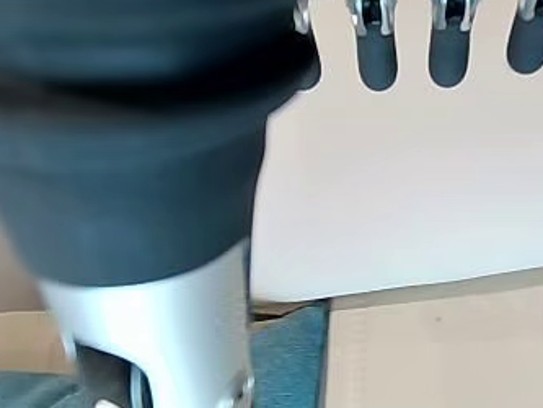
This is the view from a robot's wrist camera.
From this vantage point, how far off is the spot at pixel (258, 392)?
43.4 cm.
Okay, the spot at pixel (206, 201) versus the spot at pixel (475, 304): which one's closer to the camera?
The spot at pixel (206, 201).
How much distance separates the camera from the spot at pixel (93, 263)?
6.1 cm.
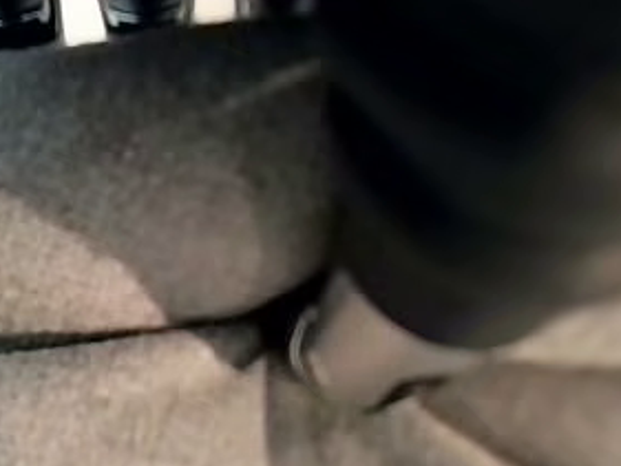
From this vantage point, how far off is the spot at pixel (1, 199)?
7.3 cm.
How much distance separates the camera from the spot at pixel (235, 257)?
8.1 cm.
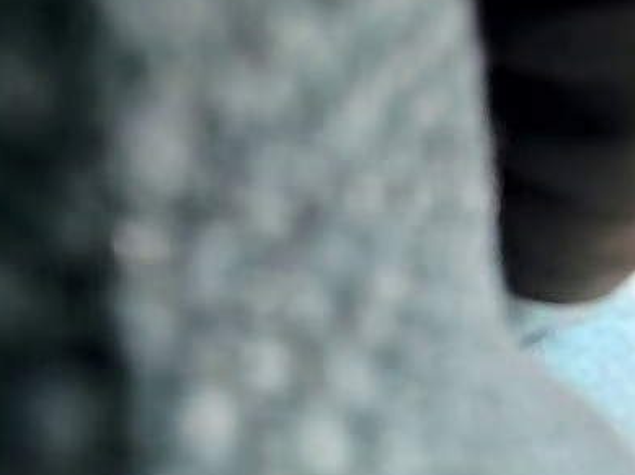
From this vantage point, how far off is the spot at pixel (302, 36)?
2.0 cm.
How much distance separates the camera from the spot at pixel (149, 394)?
1.8 cm.
